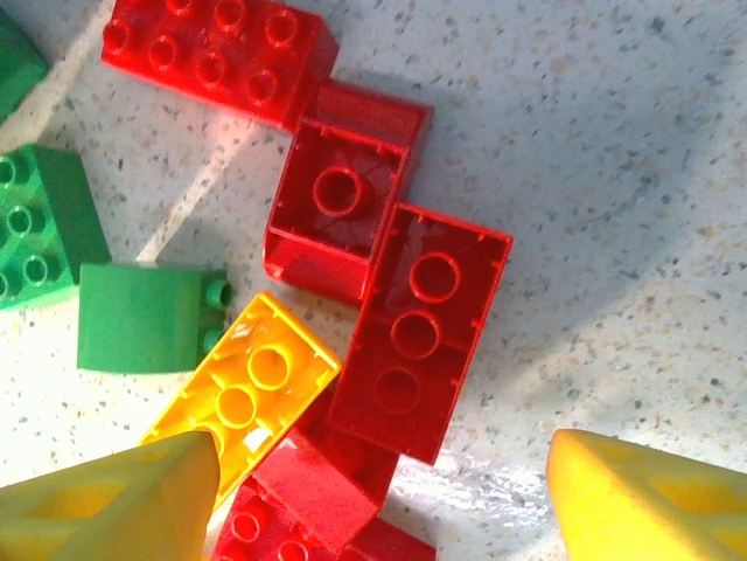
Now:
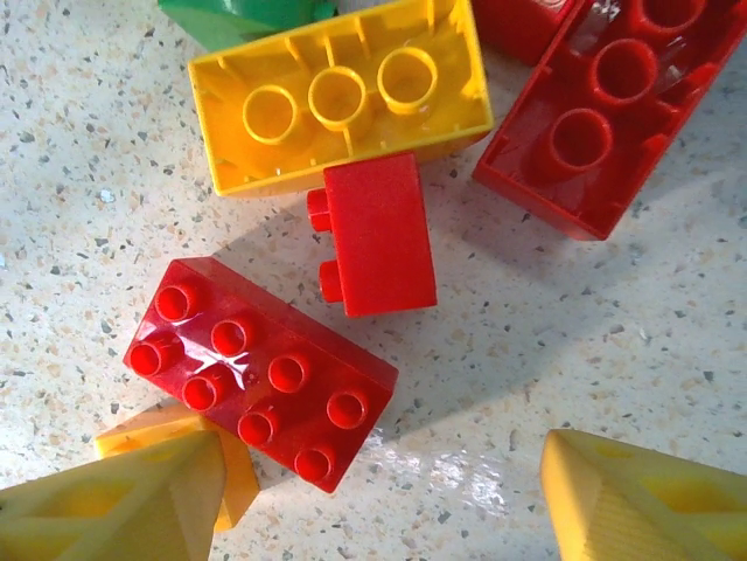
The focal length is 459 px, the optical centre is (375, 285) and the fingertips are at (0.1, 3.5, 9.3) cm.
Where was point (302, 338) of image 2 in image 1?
out of view
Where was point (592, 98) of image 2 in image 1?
[400, 354]
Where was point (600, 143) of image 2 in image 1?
[414, 389]
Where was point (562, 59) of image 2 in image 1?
[370, 329]
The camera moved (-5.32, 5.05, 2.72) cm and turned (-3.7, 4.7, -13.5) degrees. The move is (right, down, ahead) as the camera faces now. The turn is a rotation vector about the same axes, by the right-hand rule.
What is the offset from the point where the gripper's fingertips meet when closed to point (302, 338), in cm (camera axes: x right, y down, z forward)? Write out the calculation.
In image 1: out of view, so can't triangulate
Depth by eye: about 10.9 cm
Right of the camera = (x - centre x) * depth / focal length = (302 - 375) * 10.9 / 459 = -1.7 cm
Down from the camera = (y - centre y) * depth / focal length = (338 - 285) * 10.9 / 459 = 1.3 cm
Offset = (right, down, depth) - fingertips = (-1.7, 1.3, 10.9) - (0.1, 3.5, 9.3) = (-1.8, -2.2, 1.6) cm
Would closing now pinch that exact spot? no
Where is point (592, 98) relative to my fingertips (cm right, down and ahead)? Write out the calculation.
In image 1: (400, 354)
Lens distortion: small
Without the rotation = (400, 354) rotated by (3.7, -4.7, 13.5) degrees = (349, 324)
Parallax in x = 349 - 592 = -243 px
Pixels from centre = 349 - 375 = -26 px
Depth = (focal length * move right - pixels from centre * move ahead) / parallax = (459 * (-5.32) - (-26) * 2.72) / (-243) = (-2441.88 - (-70.72)) / (-243) = -2371.16 / (-243) = 9.8 cm
Right of the camera = (x - centre x) * depth / focal length = (592 - 375) * 9.8 / 459 = 4.6 cm
Down from the camera = (y - centre y) * depth / focal length = (98 - 285) * 9.8 / 459 = -4.0 cm
Offset = (right, down, depth) - fingertips = (4.6, -4.0, 9.8) - (0.1, 3.5, 9.3) = (4.5, -7.5, 0.5) cm
Would closing now pinch that exact spot? no
